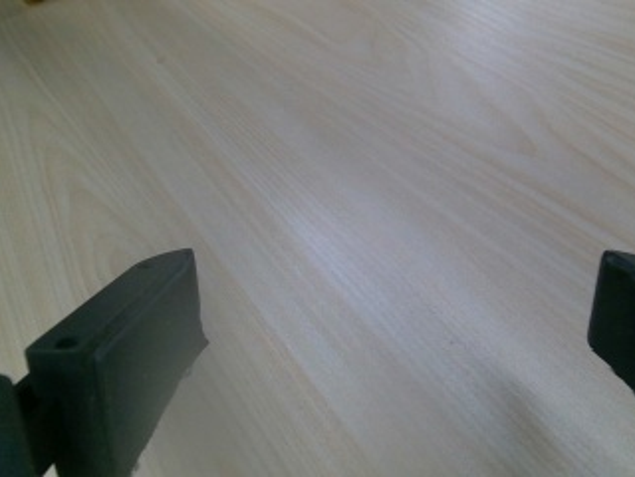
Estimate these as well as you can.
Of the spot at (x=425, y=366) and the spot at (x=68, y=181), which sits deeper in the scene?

the spot at (x=68, y=181)

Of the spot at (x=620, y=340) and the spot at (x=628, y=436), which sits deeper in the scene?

the spot at (x=628, y=436)

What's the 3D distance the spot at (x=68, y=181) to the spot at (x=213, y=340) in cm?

12.8 centimeters

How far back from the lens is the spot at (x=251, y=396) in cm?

15.3 centimeters

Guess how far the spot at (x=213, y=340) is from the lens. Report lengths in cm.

16.7 centimeters

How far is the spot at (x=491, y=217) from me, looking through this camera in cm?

16.8 centimeters

